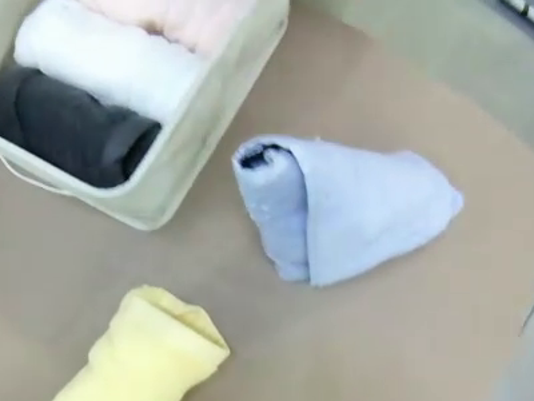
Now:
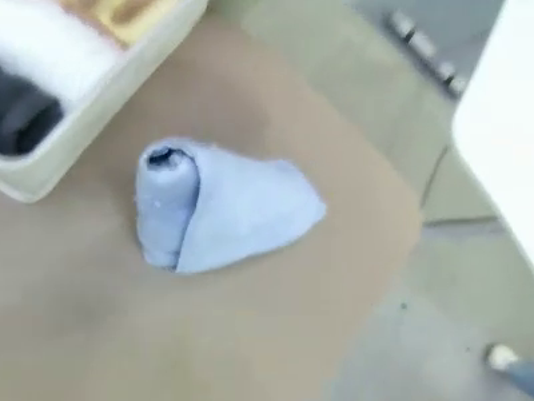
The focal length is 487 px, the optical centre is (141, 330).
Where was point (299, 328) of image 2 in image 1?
[451, 336]
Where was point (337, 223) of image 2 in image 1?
[478, 214]
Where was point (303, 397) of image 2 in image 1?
out of view
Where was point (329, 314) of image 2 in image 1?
[481, 318]
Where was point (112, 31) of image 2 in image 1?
[198, 43]
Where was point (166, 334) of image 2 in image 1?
[306, 355]
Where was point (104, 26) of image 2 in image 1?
[189, 39]
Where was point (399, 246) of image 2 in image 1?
out of view
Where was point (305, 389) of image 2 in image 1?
out of view
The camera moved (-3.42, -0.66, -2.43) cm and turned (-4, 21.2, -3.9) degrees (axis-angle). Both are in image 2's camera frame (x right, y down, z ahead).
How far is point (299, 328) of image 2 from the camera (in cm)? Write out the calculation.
In image 1: (451, 336)
Lens distortion: too large to triangulate
Depth by eye ≈ 43.2 cm
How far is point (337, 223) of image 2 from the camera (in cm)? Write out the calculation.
In image 1: (478, 214)
Lens distortion: too large to triangulate
Depth by eye ≈ 42.9 cm
